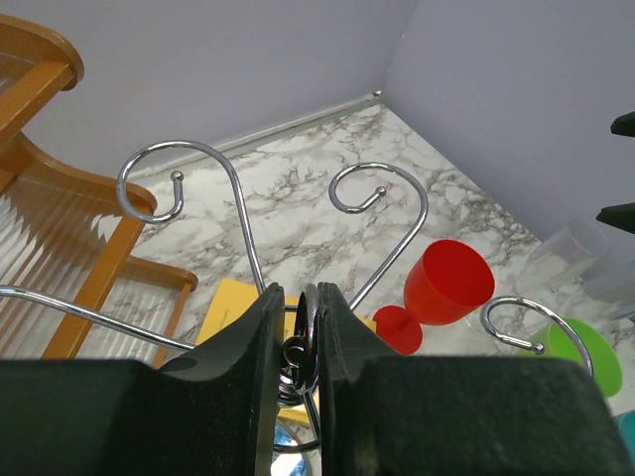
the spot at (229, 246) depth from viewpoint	56cm
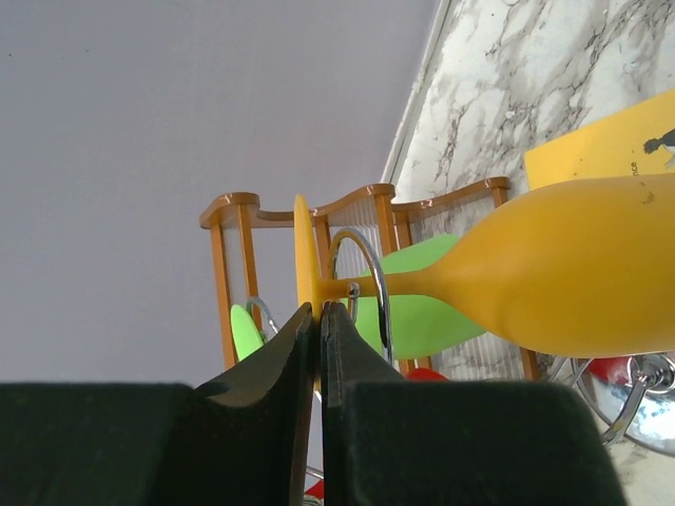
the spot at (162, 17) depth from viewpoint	42cm
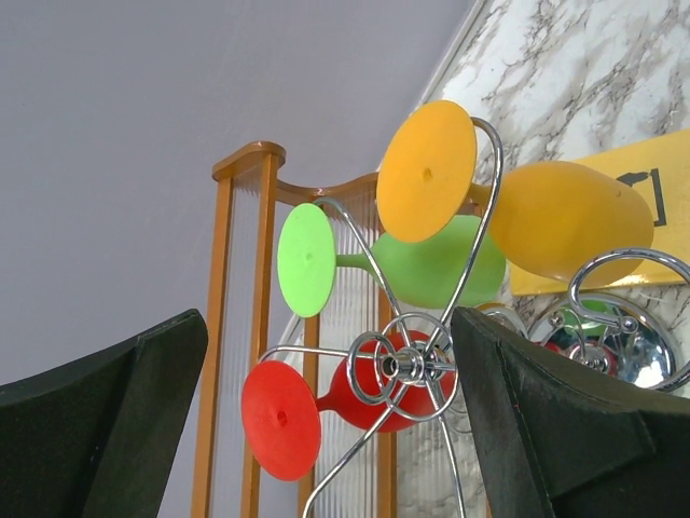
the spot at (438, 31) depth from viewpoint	64cm
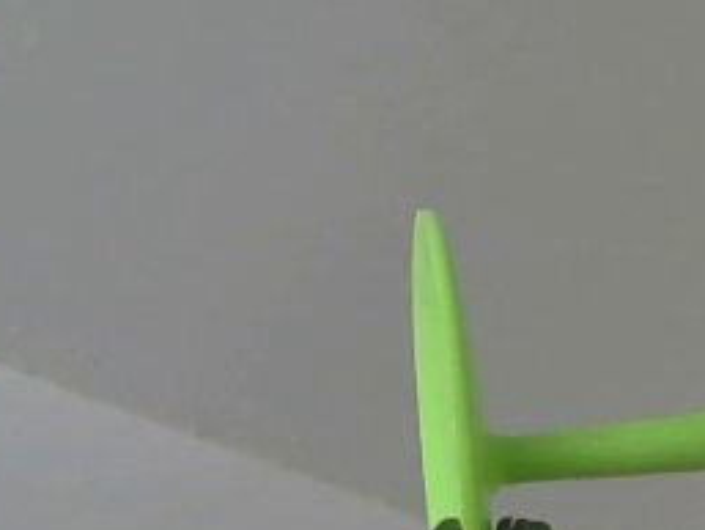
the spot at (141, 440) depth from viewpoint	62cm
